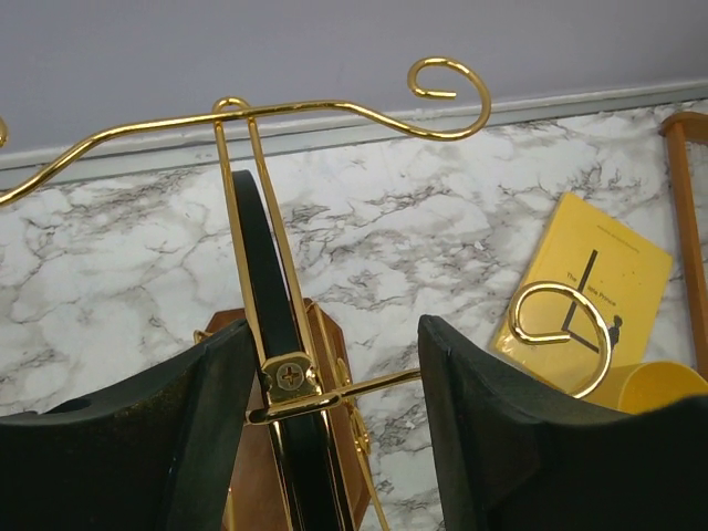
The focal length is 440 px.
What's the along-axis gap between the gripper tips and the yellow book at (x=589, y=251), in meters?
0.24 meters

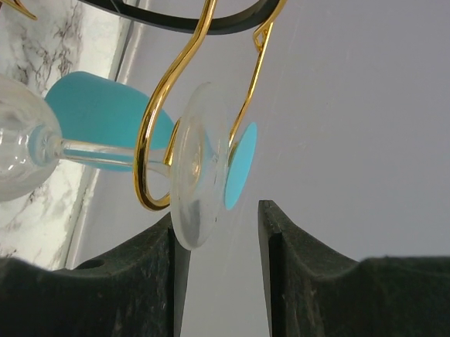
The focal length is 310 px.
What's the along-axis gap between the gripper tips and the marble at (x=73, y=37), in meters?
0.28 meters

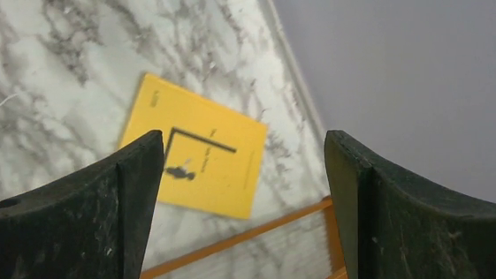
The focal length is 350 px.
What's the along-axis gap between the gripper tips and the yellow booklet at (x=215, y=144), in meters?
0.18 meters

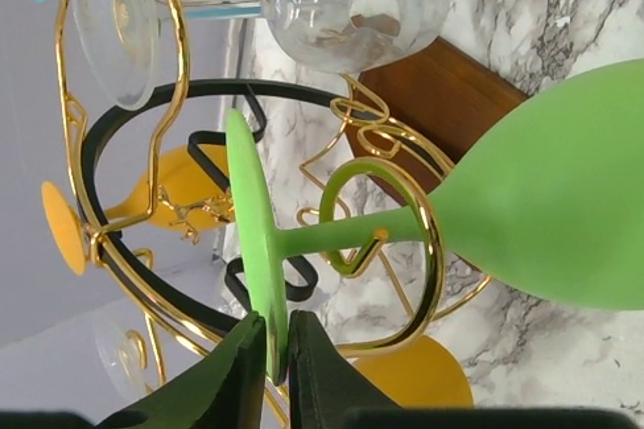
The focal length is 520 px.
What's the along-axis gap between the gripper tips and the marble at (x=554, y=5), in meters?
0.25 meters

